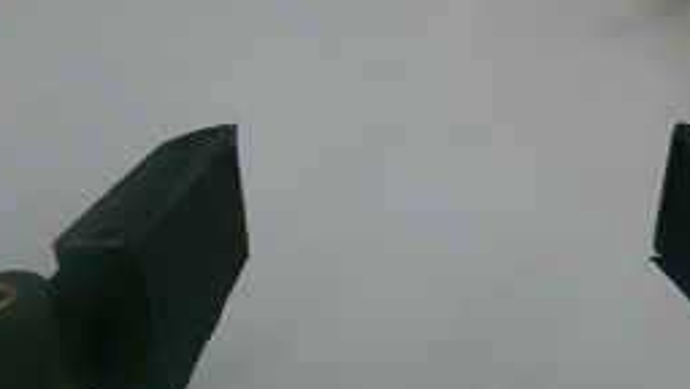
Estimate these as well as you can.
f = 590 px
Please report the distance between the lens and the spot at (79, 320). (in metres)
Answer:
Roughly 0.074m from the viewpoint.
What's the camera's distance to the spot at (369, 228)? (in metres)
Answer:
Depth: 0.209m.
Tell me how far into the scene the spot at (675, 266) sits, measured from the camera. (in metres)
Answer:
About 0.088m from the camera.
